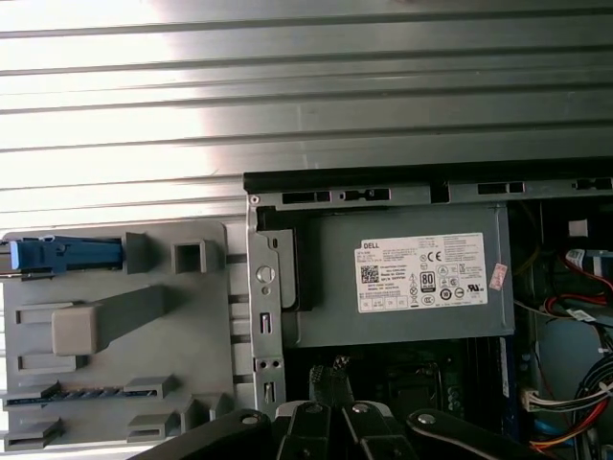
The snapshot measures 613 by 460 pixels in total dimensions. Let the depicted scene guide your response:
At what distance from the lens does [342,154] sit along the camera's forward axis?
38.1cm

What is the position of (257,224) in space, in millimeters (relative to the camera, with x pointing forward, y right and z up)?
(209, -27, 5)

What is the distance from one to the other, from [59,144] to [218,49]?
18.6 centimetres

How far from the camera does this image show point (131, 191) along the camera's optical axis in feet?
1.23

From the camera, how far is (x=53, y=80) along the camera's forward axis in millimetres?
377

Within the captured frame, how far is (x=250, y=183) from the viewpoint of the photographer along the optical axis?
20.7 cm

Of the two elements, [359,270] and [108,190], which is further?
[108,190]

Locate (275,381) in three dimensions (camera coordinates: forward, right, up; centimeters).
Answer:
(20.5, -1.7, -8.0)

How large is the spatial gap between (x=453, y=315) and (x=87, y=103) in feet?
1.27

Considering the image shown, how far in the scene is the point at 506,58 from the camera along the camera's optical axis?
38.7 cm

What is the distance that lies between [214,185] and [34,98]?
0.20 metres

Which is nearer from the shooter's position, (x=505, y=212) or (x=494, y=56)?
(x=505, y=212)

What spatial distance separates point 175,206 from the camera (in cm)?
37.6

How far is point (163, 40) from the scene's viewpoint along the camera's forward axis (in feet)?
1.25

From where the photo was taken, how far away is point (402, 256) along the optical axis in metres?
0.22

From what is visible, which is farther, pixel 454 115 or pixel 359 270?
pixel 454 115

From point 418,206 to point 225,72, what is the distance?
10.30 inches

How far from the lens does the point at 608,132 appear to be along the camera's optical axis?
0.39 metres

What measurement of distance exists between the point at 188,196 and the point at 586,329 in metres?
0.42

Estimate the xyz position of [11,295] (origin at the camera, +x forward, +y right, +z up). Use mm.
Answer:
(363, -286, -59)

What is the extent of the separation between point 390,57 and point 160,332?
358 millimetres
